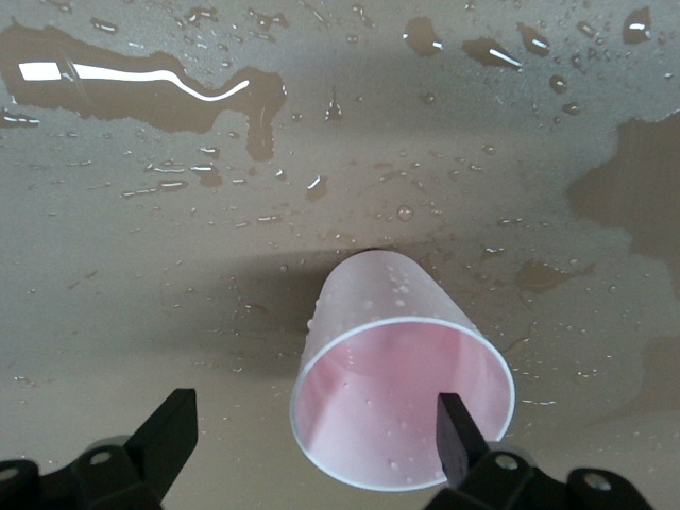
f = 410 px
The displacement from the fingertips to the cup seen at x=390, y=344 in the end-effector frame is 3.5 centimeters to the right, 1.4 centimeters up and 5.0 centimeters forward.
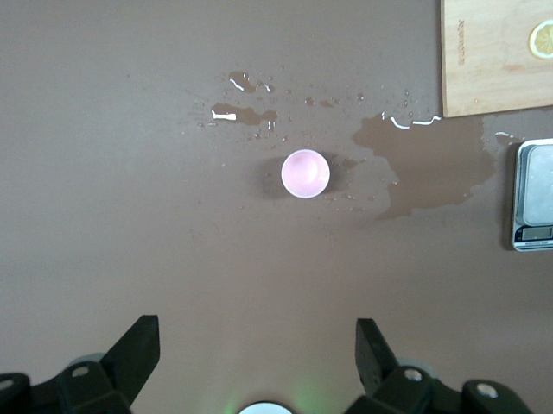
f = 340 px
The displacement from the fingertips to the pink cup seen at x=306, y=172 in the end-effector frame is 5.5 centimeters to the right, 9.2 centimeters up and 41.0 centimeters forward.
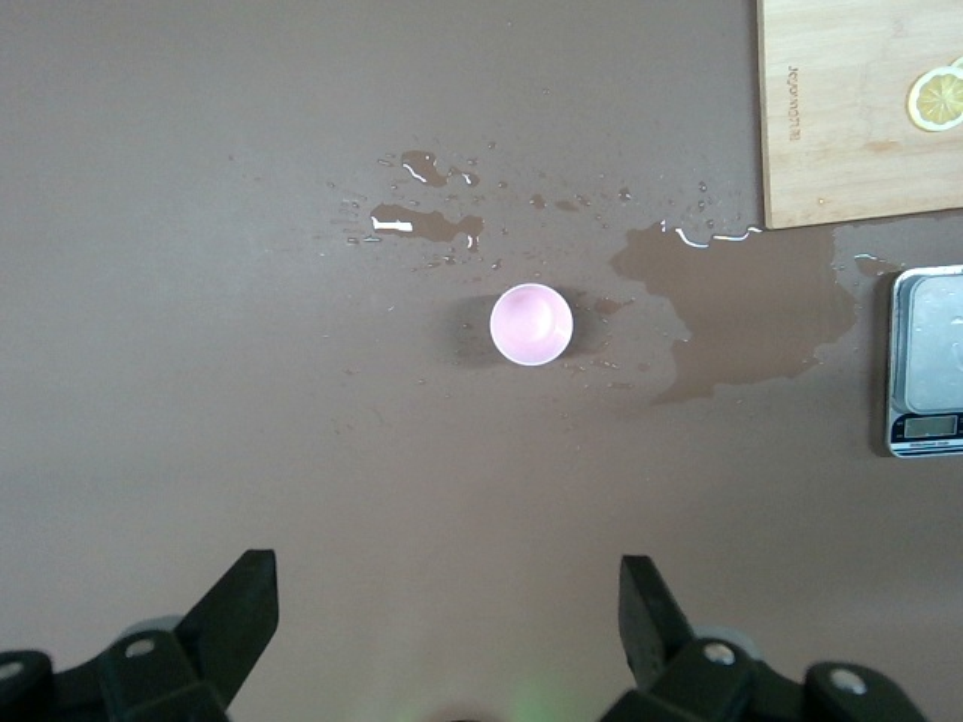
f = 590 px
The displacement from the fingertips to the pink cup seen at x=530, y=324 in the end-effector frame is 5.3 centimeters to the right, 6.8 centimeters up and 41.6 centimeters forward.
